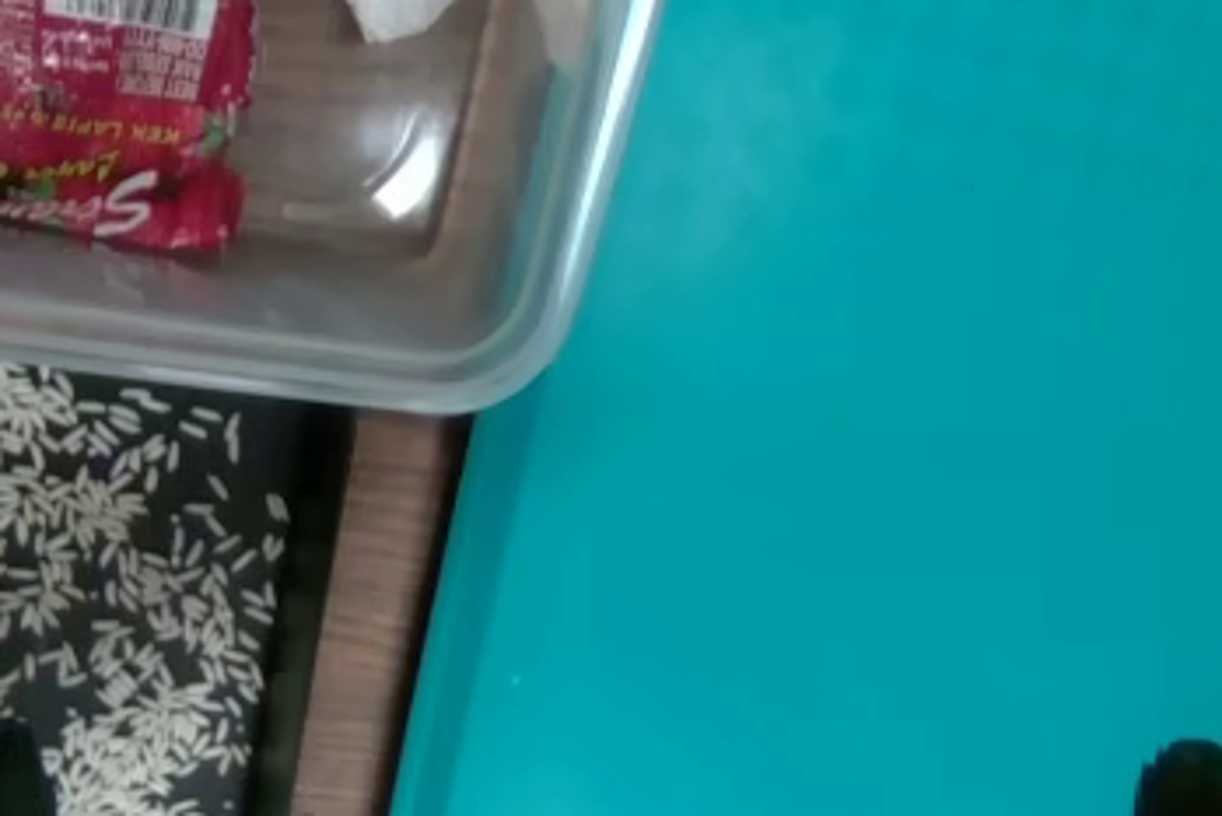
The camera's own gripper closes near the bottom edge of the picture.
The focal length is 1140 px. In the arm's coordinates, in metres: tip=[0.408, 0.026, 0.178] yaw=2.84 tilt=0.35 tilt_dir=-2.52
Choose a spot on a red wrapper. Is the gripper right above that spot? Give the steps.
Red wrapper: at (15, 75)
Spot straight below the gripper: (428, 393)
Offset right in the picture ≈ -0.081 m
Offset up in the picture ≈ 0.070 m
Picture right, in the arm's axes = (cos(yaw), sin(yaw)) = (cos(2.84), sin(2.84)) = (-0.955, 0.297)
Picture up, in the arm's axes = (-sin(yaw), cos(yaw)) = (-0.297, -0.955)
Move = offset right × picture right + offset up × picture up = -0.081 × (-0.955, 0.297) + 0.070 × (-0.297, -0.955) = (0.057, -0.091) m
Goal = tip + move = (0.408, 0.026) + (0.057, -0.091) = (0.465, -0.065) m
Distance to move = √(0.057² + (-0.091)²) = 0.107 m
Lined up (within 0.02 m)? 0.107 ≥ 0.02, so no
